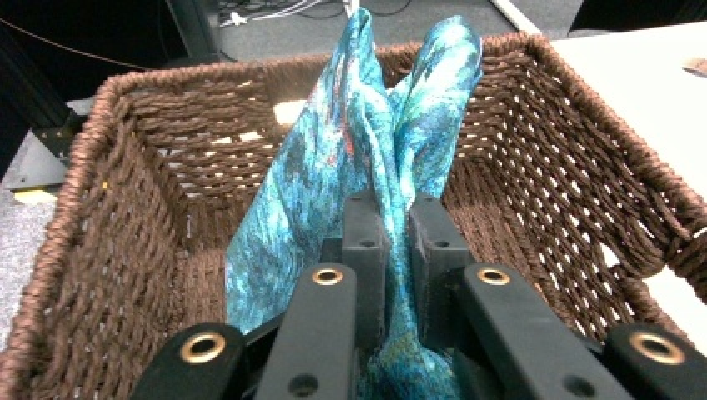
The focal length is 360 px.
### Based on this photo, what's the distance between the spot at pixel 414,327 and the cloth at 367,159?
About 0.046m

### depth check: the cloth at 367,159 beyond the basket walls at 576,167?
No

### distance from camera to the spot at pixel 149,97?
About 0.203m

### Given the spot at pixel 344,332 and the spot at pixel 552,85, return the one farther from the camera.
The spot at pixel 552,85

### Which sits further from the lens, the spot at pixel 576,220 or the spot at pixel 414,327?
The spot at pixel 576,220

